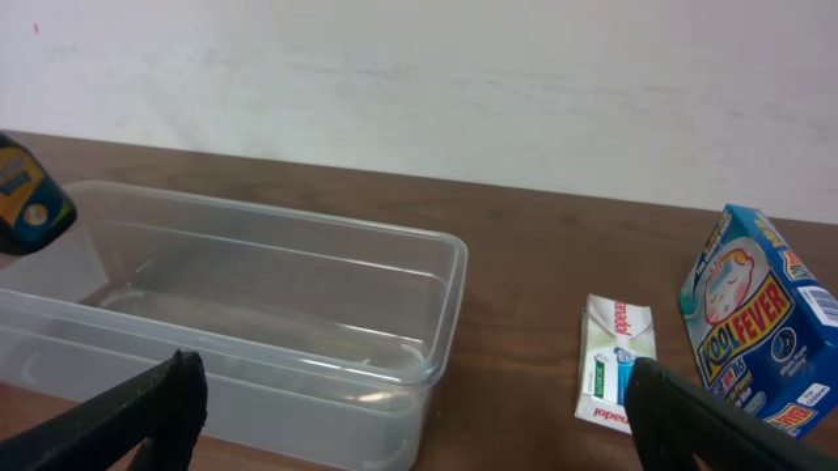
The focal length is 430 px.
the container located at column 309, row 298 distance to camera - 34.8 cm
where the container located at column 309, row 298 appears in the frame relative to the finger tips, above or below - above
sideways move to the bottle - left 23.9 cm
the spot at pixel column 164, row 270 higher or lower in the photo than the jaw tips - higher
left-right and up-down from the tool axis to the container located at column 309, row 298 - left 8.8 cm; down 12.2 cm
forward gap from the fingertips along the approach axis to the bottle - 17.4 cm
